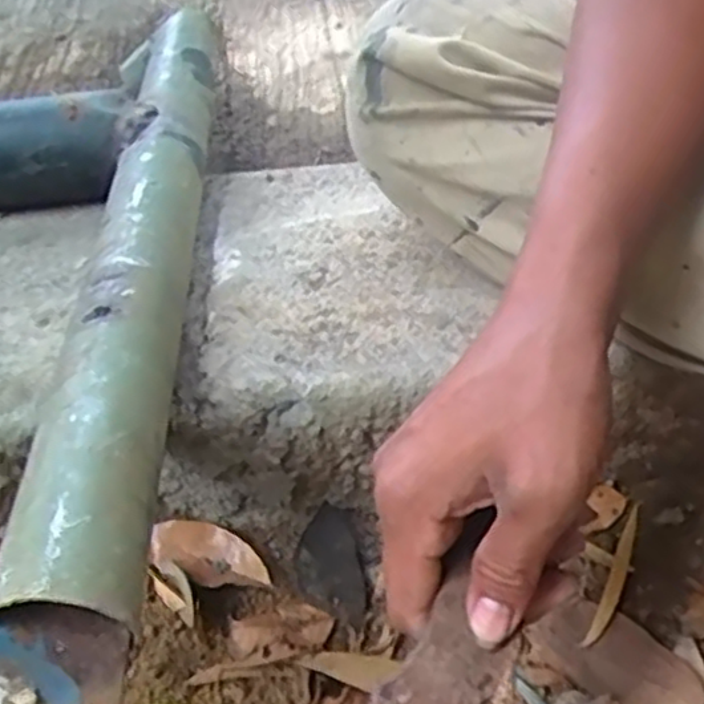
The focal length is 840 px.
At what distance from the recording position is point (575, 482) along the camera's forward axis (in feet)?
0.902

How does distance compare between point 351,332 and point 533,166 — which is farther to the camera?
point 351,332

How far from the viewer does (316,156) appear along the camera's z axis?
0.757m

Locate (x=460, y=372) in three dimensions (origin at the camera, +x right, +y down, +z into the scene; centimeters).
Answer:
(3.9, 0.8, 30.7)

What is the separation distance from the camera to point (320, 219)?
0.562 meters

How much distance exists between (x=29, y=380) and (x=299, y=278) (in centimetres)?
16.3

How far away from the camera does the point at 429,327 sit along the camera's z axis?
1.512 feet

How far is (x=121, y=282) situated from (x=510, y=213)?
197mm

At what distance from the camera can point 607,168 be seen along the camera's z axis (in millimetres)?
320

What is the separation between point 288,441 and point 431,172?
0.159 m

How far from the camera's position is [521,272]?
0.318 metres

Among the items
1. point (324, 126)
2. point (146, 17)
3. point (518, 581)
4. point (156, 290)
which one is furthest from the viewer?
point (146, 17)

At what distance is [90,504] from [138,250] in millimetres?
171

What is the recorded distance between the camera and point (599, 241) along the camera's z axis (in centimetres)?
30.7

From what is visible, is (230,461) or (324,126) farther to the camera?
(324,126)

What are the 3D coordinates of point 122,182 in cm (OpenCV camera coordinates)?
(-14.1, -10.5, 52.1)

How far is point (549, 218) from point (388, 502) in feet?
0.402

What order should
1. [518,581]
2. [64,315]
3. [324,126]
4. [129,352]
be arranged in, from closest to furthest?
[518,581]
[129,352]
[64,315]
[324,126]

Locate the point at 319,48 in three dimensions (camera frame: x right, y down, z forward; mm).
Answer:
(-35, -325, 905)

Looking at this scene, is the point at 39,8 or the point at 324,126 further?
the point at 39,8

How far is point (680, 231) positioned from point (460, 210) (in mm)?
113

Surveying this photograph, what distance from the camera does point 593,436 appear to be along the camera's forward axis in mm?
282

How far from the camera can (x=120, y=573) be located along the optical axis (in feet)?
0.994
